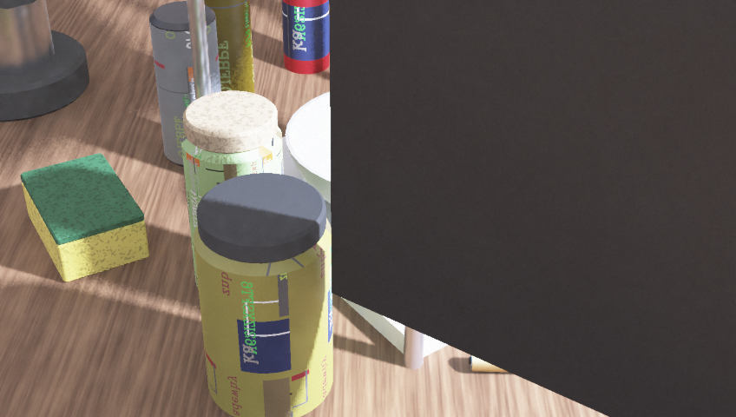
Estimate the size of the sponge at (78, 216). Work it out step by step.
Real size ≈ 7.9 cm
Edges: (37, 229), (134, 200)
Apparent size = sqrt((134 - 37)^2 + (229 - 200)^2) = 101 px
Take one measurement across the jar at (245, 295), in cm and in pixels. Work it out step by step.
Real size ≈ 7.8 cm
Edges: (199, 296), (331, 294)
Apparent size = sqrt((331 - 199)^2 + (296 - 294)^2) = 132 px
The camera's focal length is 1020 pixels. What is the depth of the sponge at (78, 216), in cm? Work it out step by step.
Distance = focal length * real size / apparent size = 1020 * 7.9 / 101 = 79.8 cm
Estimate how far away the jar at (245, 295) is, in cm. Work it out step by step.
Distance = focal length * real size / apparent size = 1020 * 7.8 / 132 = 60.3 cm
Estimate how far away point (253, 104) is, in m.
0.679
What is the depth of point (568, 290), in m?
0.489
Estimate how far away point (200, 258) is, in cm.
57.9
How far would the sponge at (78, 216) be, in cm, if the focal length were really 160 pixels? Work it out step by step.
Distance = focal length * real size / apparent size = 160 * 7.9 / 101 = 12.5 cm
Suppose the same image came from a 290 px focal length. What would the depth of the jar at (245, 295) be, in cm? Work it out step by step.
Distance = focal length * real size / apparent size = 290 * 7.8 / 132 = 17.1 cm
